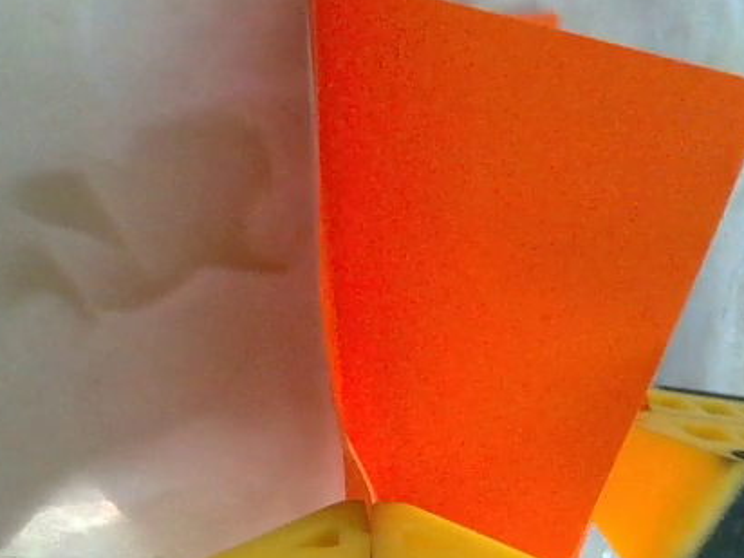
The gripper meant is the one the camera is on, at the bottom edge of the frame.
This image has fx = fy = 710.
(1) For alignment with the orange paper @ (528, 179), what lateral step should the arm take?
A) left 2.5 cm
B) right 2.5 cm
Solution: B
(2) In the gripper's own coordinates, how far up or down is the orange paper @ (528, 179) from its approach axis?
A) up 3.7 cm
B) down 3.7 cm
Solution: A
